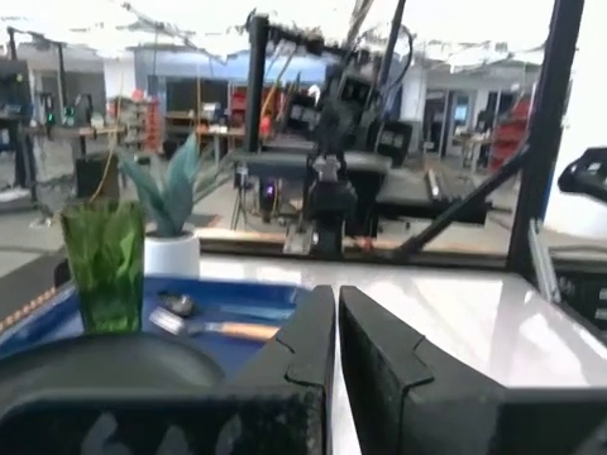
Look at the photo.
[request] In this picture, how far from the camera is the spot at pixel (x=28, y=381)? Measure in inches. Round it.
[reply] 14 inches
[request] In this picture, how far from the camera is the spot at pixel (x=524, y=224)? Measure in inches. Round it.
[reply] 29 inches
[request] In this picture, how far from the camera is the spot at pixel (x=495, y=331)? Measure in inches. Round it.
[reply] 20 inches
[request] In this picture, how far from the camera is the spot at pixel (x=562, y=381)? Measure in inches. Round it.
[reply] 16 inches
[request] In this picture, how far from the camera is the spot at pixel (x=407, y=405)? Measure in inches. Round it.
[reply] 2 inches
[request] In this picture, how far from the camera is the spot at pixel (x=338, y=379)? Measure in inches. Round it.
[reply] 15 inches
